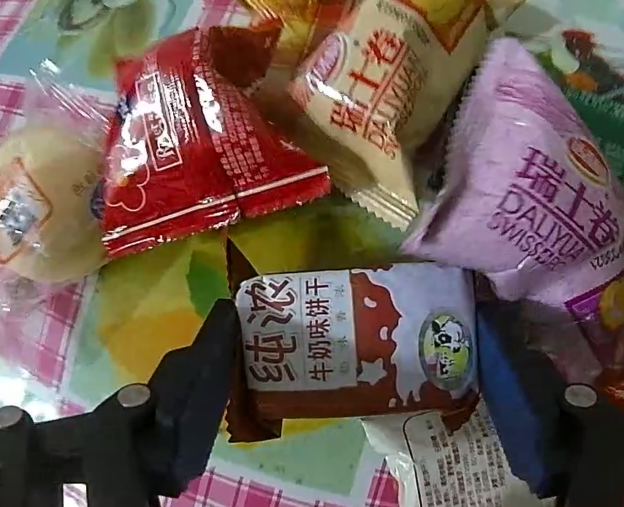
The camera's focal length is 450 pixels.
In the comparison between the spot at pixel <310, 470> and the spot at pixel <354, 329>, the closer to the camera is the spot at pixel <354, 329>.
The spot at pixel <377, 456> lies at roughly 14.1 centimetres from the camera.
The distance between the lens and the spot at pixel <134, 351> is 15.6 centimetres.
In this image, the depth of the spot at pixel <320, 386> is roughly 10.8 centimetres.
